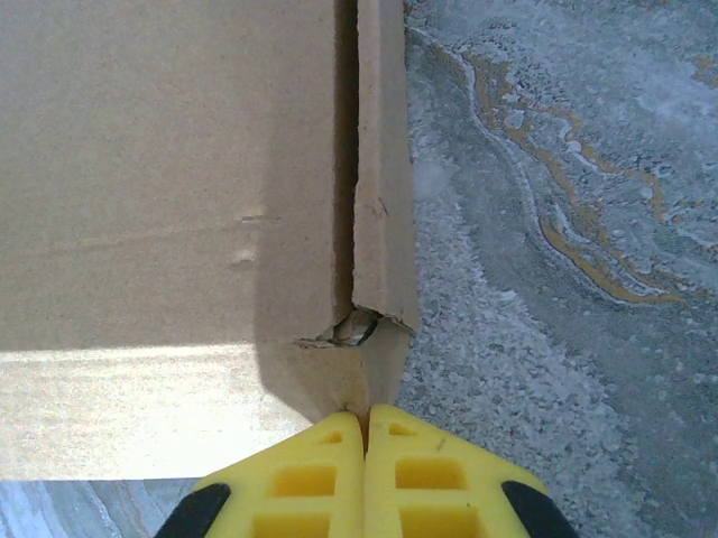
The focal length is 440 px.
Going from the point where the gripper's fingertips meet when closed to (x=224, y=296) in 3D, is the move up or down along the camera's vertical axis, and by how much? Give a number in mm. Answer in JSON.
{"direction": "up", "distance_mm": 29}

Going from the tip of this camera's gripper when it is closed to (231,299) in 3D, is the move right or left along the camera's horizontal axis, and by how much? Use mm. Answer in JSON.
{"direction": "left", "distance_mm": 29}

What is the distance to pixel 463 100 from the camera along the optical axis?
0.409 ft

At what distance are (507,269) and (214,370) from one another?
74 millimetres

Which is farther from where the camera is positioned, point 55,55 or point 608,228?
point 55,55

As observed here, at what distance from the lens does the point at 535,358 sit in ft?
0.337

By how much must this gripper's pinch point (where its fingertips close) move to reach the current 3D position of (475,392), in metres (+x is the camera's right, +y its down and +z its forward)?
(0.027, -0.006, 0.012)

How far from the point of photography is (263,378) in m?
0.096

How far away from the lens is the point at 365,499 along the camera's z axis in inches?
2.37

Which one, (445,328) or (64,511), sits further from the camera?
(64,511)

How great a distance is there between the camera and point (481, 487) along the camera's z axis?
6.2cm

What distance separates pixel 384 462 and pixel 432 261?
0.196 feet

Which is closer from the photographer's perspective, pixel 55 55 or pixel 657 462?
pixel 657 462

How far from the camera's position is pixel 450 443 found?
0.076 m

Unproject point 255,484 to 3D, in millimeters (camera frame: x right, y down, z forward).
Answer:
(-16, 32, 64)

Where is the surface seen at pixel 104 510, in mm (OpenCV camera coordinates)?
(-81, 76, 137)

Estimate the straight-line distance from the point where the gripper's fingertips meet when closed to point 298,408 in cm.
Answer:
1.6

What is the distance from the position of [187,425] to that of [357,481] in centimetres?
6.0

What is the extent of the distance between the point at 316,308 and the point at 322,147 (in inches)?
1.43

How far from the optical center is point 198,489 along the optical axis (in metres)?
0.063

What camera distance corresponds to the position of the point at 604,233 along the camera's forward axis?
0.104 meters

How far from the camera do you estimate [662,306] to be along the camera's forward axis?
0.314ft

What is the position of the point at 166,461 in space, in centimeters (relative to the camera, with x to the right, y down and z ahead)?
(-5.1, 5.1, 11.5)
